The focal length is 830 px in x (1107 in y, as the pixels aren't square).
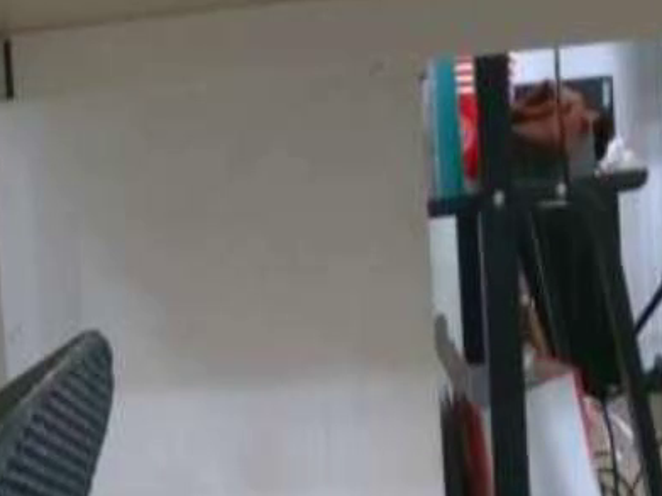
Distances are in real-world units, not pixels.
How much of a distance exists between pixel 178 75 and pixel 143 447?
30.9 centimetres

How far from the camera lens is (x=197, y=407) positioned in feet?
2.879

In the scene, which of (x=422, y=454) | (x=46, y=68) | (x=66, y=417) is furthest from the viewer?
(x=422, y=454)

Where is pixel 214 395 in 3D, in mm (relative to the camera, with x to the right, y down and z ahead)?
(-119, 117, 876)

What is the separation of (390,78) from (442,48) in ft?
0.410

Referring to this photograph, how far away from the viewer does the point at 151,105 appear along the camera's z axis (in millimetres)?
865

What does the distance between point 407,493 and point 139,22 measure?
0.442m

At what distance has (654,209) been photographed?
9.029 feet

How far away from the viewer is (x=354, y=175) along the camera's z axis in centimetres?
85.6

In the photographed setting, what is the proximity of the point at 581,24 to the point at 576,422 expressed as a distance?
51.8cm

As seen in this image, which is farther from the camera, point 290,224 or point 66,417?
point 290,224

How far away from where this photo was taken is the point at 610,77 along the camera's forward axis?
9.042ft

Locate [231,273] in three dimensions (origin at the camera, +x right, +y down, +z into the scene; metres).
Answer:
(-0.100, 0.021, 0.868)

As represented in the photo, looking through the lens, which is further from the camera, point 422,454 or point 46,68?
point 422,454

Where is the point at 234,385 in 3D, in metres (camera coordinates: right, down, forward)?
(-0.098, 0.109, 0.874)

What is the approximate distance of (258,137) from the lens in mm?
860

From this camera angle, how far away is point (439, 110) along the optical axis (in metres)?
1.013

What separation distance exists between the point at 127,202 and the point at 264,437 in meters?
0.233

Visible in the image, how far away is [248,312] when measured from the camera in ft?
2.850

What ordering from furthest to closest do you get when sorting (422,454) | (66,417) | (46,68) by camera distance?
(422,454), (46,68), (66,417)

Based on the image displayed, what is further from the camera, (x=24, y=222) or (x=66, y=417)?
(x=24, y=222)

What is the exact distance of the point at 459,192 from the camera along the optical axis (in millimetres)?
1010

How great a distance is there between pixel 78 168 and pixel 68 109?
0.154 feet
